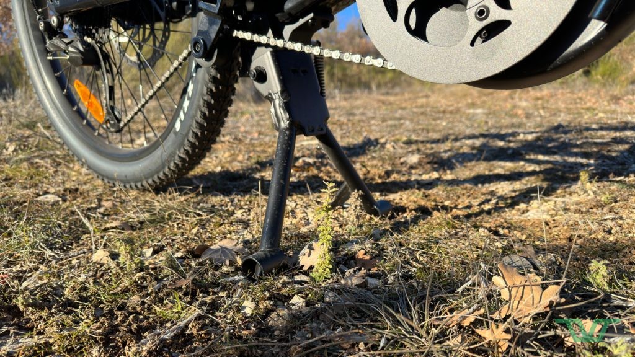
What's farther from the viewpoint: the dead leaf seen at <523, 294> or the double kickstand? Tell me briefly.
The more distant is the double kickstand.

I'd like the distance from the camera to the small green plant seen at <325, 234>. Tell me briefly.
Depth: 0.806 m.

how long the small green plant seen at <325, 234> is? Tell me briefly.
Somewhere around 0.112 m.

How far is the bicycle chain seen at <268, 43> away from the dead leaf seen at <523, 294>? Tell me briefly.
approx 0.438 m

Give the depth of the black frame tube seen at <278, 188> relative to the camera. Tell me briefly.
Somewhere near 0.870 m.

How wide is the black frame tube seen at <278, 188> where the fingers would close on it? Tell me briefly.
My estimate is 0.024 m.

